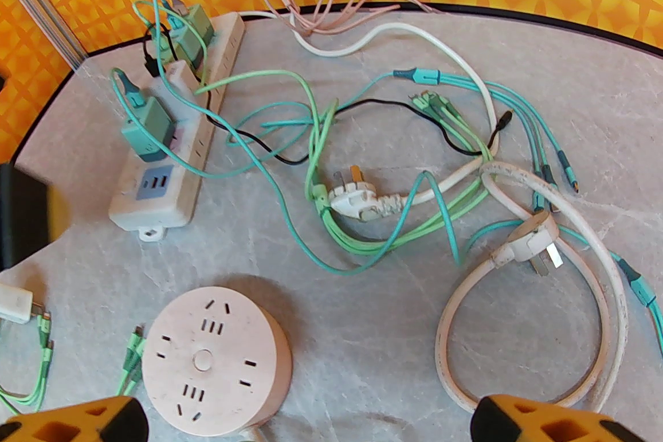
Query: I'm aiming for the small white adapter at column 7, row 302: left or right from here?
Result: left
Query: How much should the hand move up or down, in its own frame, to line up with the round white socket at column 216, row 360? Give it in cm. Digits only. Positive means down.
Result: 9.6
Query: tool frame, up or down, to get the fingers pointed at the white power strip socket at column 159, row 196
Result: down
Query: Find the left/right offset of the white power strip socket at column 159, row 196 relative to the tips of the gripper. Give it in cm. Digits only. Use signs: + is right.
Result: -11.6
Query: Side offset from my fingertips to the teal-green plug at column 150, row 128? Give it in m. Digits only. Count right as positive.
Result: -0.126
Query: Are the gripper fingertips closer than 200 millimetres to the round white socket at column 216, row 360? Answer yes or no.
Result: Yes.
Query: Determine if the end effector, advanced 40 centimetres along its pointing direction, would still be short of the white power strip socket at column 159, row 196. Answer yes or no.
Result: No.
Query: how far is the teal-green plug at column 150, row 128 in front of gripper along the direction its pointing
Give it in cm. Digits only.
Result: 24.7
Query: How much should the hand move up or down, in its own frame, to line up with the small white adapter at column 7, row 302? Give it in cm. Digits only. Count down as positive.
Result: 13.1
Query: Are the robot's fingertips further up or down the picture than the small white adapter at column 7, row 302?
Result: Down.
